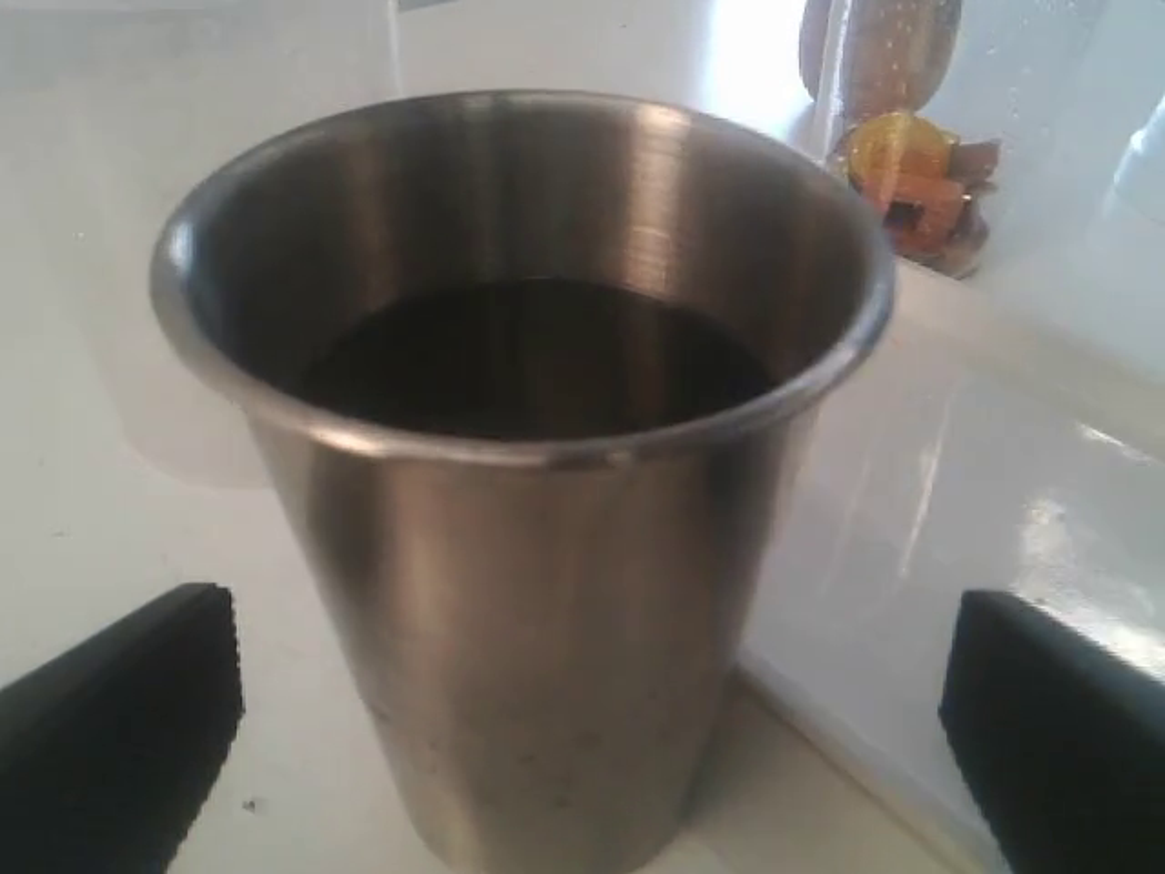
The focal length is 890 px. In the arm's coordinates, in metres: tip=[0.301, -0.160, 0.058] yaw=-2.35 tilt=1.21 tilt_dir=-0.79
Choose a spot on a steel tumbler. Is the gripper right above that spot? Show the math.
Steel tumbler: pixel (530, 492)
Spot straight below the gripper: (573, 852)
Offset right in the picture ≈ -0.009 m
Offset up in the picture ≈ -0.014 m (measured in the arm's xy plane; from this camera angle, the point appears above the landing spot)
Picture right, in the arm's axes = (cos(yaw), sin(yaw)) = (cos(-2.35), sin(-2.35)) = (-0.703, -0.711)
Picture up, in the arm's axes = (-sin(yaw), cos(yaw)) = (0.711, -0.703)
Move = offset right * picture right + offset up * picture up = -0.009 * (-0.703, -0.711) + (-0.014) * (0.711, -0.703) = (-0.004, 0.016) m
New position = tip + move = (0.301, -0.160) + (-0.004, 0.016) = (0.297, -0.144) m
Length of the move = sqrt((-0.004)^2 + 0.016^2) = 0.016 m
Lined up (within 0.02 m)? 0.016 < 0.02, so yes
